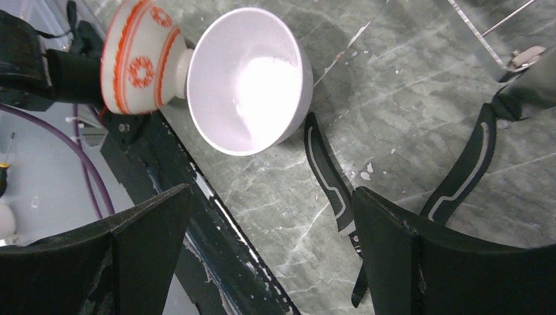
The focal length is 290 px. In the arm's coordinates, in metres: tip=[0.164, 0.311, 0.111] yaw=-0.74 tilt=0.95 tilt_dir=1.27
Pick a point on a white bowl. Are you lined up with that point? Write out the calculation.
White bowl: pixel (250, 75)
Going straight down, the gripper lands at: (337, 174)
Error right in the picture ≈ -0.084 m
Error up in the picture ≈ 0.089 m
Picture right, in the arm's axes = (cos(yaw), sin(yaw)) = (cos(-0.74), sin(-0.74)) = (0.738, -0.674)
Picture up, in the arm's axes = (-sin(yaw), cos(yaw)) = (0.674, 0.738)
Move = error right × picture right + error up × picture up = -0.084 × (0.738, -0.674) + 0.089 × (0.674, 0.738) = (-0.002, 0.122) m
Target = tip + move = (0.164, 0.311) + (-0.002, 0.122) = (0.162, 0.433) m
Length of the move = √((-0.002)² + 0.122²) = 0.122 m
Lined up (within 0.02 m)? 0.122 ≥ 0.02, so no
